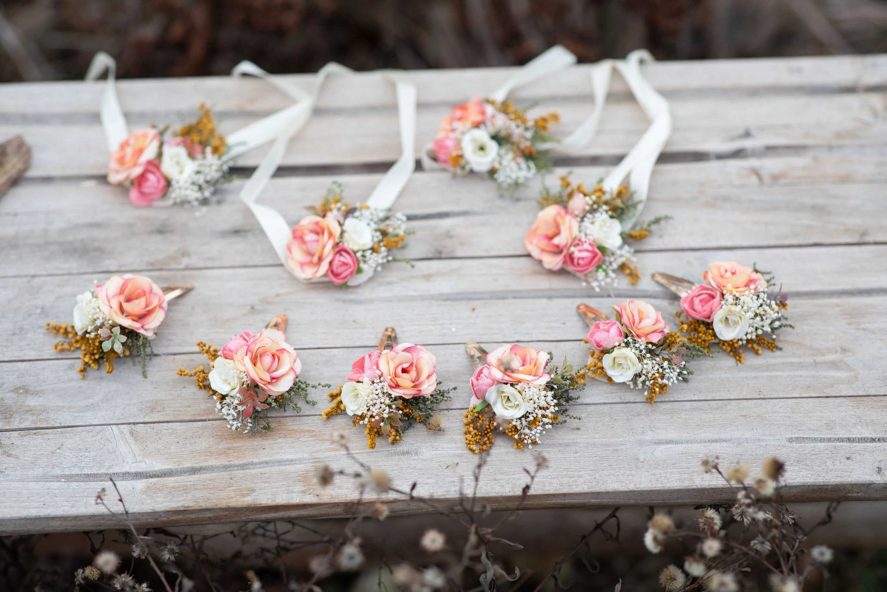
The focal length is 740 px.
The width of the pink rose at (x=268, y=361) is 5 cm.
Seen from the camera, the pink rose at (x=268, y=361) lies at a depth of 48 cm.
